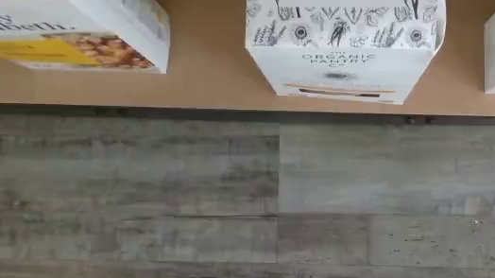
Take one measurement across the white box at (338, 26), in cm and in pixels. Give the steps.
Real size: about 12.2 cm
Edge pixels: (246, 22), (444, 31)
Size in the image = sqrt((444 - 246)^2 + (31 - 22)^2) = 198 px
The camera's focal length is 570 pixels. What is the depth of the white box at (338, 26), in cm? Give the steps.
Depth = focal length * real size / size in the image = 570 * 12.2 / 198 = 35.1 cm
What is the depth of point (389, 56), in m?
0.369
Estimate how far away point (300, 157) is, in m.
0.605
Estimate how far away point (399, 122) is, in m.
0.603
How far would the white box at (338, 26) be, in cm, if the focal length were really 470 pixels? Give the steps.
Depth = focal length * real size / size in the image = 470 * 12.2 / 198 = 29.0 cm
